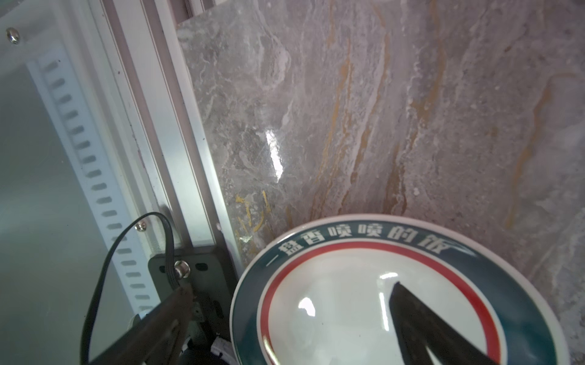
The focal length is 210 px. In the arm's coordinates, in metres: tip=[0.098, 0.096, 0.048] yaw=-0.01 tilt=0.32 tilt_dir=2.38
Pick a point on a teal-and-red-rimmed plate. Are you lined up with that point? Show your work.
Teal-and-red-rimmed plate: at (363, 300)
Going straight down, the gripper lands at: (300, 256)
Offset right in the image ≈ 0.039 m
Offset up in the image ≈ -0.026 m
Image right, in the arm's axes = (cos(yaw), sin(yaw)) = (cos(-0.01), sin(-0.01)) = (1.000, -0.010)
Image up, in the arm's axes = (-sin(yaw), cos(yaw)) = (0.010, 1.000)
Move = offset right * image right + offset up * image up = 0.039 * (1.000, -0.010) + (-0.026) * (0.010, 1.000) = (0.039, -0.026) m
Goal = tip + move = (0.098, 0.096) + (0.039, -0.026) = (0.137, 0.070) m
Length of the move = sqrt(0.039^2 + (-0.026)^2) = 0.047 m
Lined up (within 0.02 m)? 0.047 >= 0.02, so no
